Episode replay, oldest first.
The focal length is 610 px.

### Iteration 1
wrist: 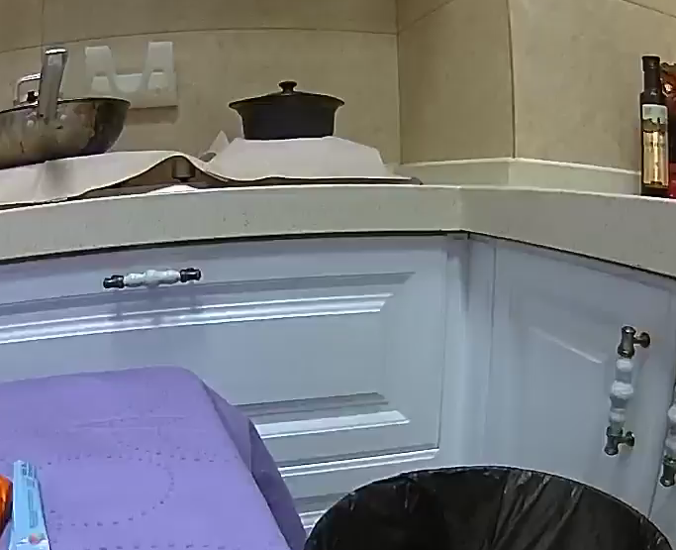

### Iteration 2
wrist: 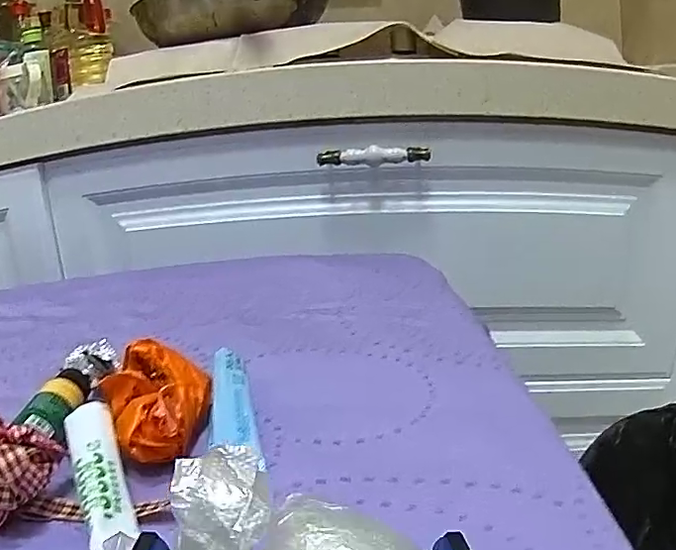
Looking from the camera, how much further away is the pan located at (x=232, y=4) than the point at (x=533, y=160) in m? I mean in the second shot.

0.140

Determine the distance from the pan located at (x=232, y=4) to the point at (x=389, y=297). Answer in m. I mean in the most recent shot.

0.575

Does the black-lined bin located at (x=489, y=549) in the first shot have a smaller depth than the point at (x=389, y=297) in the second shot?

No

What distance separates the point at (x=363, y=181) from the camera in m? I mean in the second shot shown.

0.665

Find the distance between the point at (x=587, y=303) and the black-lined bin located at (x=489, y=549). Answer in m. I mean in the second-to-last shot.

0.260

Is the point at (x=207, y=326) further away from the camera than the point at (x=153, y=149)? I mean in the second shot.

No

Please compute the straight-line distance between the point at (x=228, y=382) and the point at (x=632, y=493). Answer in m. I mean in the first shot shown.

0.506

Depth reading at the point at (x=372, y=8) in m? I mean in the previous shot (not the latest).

1.316

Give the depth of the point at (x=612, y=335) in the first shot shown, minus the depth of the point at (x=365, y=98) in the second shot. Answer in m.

-0.083

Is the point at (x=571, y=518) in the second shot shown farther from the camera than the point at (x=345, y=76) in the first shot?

No

